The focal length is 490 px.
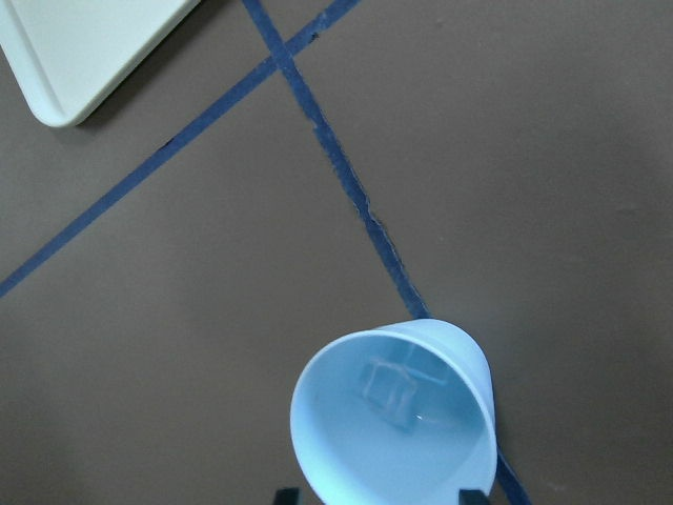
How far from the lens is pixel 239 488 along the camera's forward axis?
0.994 ft

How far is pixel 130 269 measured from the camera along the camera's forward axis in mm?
329

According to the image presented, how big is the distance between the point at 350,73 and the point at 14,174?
11.00 inches

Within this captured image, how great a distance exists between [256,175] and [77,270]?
0.163 metres

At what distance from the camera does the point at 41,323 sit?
367mm

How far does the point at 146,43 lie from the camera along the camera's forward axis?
29.9 cm

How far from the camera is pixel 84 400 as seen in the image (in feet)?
1.156

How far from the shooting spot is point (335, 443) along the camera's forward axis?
0.206 m

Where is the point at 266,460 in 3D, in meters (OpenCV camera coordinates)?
(-0.043, 0.127, 0.294)

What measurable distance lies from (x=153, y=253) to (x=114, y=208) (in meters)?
0.045

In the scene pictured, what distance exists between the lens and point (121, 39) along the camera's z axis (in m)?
0.319

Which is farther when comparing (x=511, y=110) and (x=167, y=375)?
(x=167, y=375)

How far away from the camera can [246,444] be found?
299 mm

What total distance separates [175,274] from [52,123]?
0.462 feet

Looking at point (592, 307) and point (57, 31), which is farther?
point (57, 31)

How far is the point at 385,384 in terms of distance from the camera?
0.792 ft

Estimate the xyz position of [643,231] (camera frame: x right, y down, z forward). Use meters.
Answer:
(0.134, -0.008, 0.212)

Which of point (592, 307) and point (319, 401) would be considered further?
point (592, 307)

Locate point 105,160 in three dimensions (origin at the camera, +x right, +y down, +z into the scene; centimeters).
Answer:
(-15.9, -6.2, 33.3)

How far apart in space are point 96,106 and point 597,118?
30.0 cm

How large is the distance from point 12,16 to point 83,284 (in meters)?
0.208

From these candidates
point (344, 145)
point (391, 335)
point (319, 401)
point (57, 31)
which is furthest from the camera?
point (57, 31)

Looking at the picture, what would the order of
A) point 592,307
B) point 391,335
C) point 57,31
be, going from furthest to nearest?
point 57,31 → point 592,307 → point 391,335
